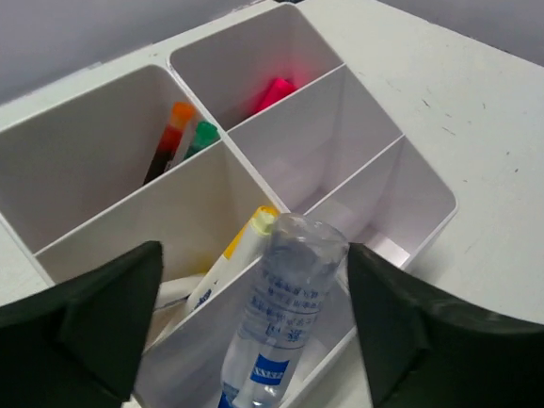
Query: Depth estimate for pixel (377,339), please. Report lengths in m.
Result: Its depth is about 0.105 m.
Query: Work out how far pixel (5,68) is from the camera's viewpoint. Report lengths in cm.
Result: I'd say 38.1 cm.
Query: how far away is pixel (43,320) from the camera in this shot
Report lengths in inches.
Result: Approximately 2.8 in.
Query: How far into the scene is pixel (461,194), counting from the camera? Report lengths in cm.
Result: Around 31.0 cm.
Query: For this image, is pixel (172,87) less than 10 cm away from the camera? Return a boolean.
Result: False
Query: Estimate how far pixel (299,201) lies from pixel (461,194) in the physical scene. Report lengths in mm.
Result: Straight line: 138 mm.
